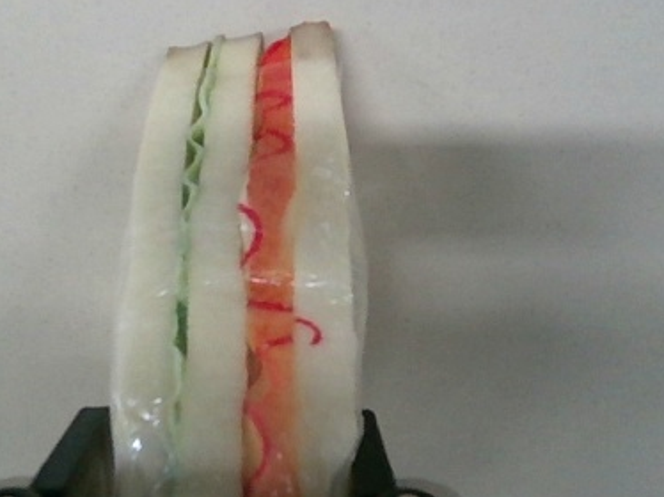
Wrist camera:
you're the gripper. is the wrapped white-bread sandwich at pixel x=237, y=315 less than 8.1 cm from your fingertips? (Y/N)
Y
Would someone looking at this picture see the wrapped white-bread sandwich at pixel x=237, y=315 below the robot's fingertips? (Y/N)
N
